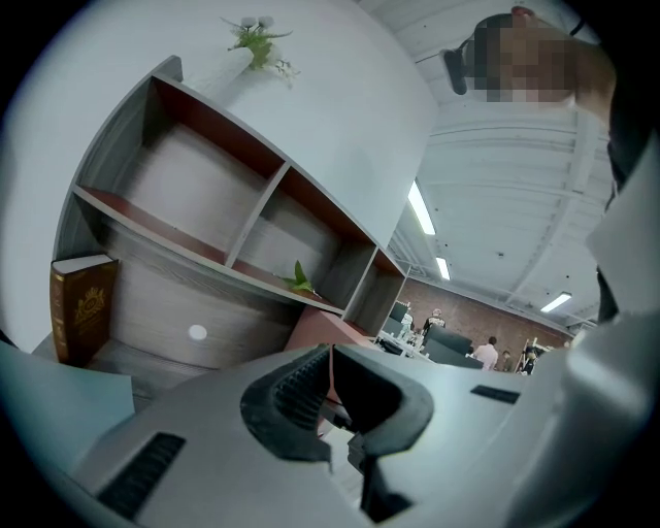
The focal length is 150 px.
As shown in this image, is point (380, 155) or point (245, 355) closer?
point (245, 355)

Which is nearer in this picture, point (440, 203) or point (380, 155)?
point (380, 155)

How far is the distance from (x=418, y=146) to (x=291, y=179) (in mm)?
883

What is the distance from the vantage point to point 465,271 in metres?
3.214

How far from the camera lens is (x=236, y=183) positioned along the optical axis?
0.983 ft

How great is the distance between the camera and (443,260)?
283.1cm

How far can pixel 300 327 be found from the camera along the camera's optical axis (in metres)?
0.402

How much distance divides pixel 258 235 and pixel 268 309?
21.1 centimetres

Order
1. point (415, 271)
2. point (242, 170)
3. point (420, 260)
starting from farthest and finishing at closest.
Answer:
point (415, 271), point (420, 260), point (242, 170)

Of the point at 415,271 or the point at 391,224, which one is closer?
the point at 391,224

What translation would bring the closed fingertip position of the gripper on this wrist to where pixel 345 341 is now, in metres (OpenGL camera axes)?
(0.027, -0.094, -0.172)

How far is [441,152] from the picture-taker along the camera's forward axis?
127.6cm

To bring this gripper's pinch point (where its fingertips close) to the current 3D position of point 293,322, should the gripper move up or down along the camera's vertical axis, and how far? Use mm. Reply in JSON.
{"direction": "down", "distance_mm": 130}

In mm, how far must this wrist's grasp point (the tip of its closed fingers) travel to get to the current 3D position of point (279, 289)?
204

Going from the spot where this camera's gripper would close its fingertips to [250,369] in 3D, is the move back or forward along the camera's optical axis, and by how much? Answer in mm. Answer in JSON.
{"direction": "back", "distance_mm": 42}

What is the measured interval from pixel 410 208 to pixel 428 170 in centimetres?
92.5

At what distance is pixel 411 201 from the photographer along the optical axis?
5.694ft

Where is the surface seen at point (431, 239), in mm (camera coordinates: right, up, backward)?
(2200, 562, -2923)

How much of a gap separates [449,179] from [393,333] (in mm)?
2325

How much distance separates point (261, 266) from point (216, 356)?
301 millimetres

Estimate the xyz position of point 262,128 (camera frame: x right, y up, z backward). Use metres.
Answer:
(-0.164, 0.344, -0.293)

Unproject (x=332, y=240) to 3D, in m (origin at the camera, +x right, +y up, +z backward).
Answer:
(0.014, 0.082, -0.494)

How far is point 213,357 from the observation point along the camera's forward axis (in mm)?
348

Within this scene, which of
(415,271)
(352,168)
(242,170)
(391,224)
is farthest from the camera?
(415,271)

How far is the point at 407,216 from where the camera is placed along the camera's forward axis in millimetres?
2727

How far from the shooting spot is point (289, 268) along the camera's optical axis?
1.411ft

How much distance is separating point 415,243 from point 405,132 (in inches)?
133.80
